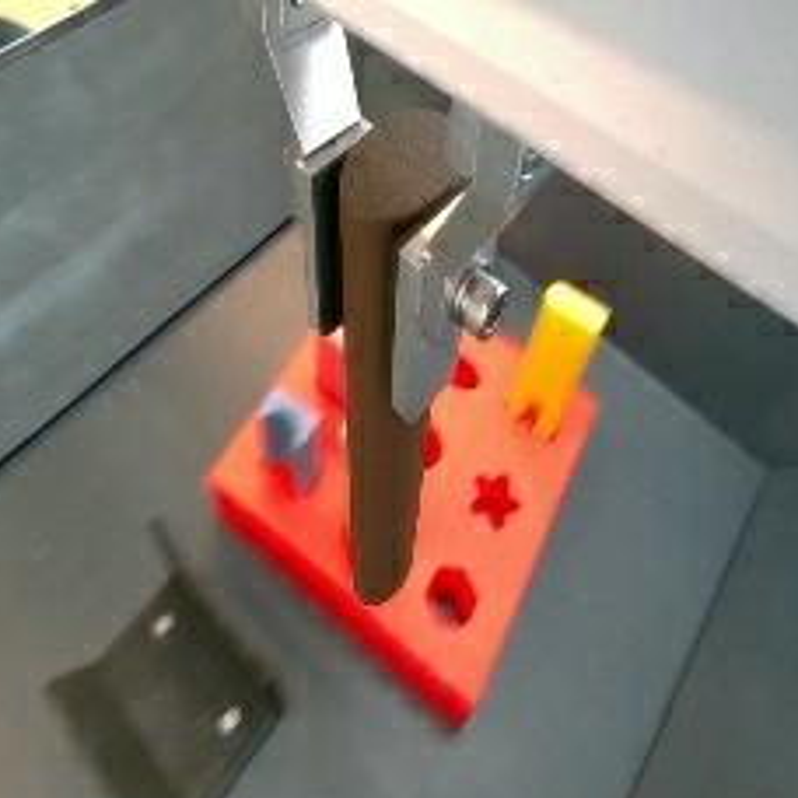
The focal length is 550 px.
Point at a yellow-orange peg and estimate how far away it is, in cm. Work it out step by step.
Location: (561, 355)
Edges: (526, 417), (583, 293)
Apparent size = sqrt((583 - 526)^2 + (417 - 293)^2) = 136 px
Real size: about 9.9 cm
Depth = focal length * real size / apparent size = 550 * 9.9 / 136 = 40.0 cm
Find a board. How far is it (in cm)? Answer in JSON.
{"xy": [446, 596], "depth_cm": 42.0}
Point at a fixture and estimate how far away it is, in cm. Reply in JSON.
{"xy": [162, 680], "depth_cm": 39.5}
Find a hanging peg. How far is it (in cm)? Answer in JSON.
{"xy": [383, 386], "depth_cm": 15.5}
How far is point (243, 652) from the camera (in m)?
0.360
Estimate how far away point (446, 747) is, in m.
0.390
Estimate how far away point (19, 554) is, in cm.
43.6
